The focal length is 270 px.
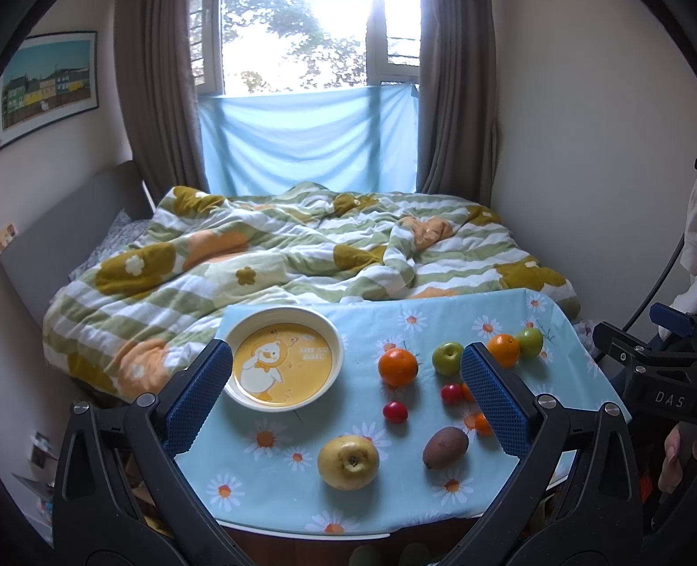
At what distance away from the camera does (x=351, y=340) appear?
1.491ft

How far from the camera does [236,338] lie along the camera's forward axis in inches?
16.80

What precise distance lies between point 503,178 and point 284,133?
4.123 ft

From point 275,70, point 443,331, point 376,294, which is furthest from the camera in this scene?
point 275,70

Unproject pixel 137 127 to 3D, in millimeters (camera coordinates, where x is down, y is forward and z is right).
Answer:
(-852, 1004, -1203)

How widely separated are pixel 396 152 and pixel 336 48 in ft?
2.44

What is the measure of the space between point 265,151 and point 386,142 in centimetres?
72.4

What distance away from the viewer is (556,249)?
892mm

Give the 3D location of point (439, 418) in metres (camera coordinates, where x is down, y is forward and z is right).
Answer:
(0.192, 0.334, 0.126)

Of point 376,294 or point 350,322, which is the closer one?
point 350,322

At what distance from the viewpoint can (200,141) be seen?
47.22 inches

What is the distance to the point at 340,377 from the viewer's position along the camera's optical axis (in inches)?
15.71

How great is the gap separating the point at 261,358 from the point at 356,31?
165.9cm

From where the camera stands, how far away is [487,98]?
3.500 ft

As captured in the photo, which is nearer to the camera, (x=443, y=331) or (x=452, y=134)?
(x=443, y=331)

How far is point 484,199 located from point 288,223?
112.9 centimetres

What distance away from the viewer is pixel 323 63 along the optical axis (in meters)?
1.16

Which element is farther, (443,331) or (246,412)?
(443,331)

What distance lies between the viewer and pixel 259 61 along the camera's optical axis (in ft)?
3.61

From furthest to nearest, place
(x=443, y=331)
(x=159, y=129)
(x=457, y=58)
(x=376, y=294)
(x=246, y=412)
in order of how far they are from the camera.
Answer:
(x=159, y=129)
(x=457, y=58)
(x=376, y=294)
(x=443, y=331)
(x=246, y=412)

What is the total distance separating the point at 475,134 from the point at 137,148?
195.3 cm

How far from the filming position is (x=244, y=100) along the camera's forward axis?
47.72 inches

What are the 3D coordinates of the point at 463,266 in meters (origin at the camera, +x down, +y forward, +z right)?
(-0.055, 0.896, 0.401)
